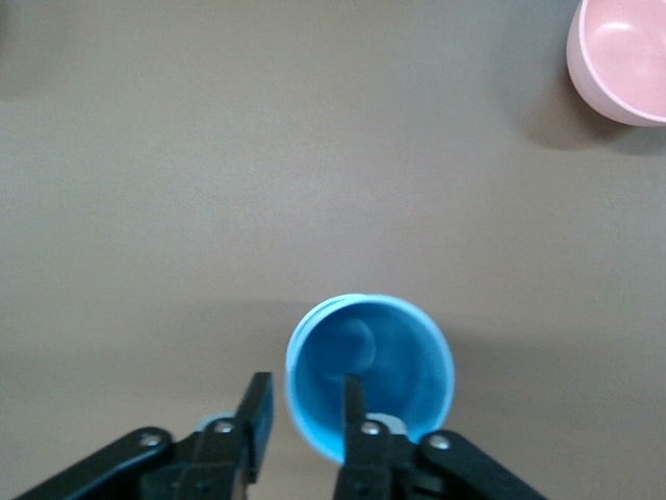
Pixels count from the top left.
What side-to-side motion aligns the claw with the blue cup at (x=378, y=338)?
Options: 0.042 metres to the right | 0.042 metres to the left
0.042 metres to the right
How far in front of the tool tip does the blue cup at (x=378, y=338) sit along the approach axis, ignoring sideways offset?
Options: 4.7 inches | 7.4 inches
4.7 inches
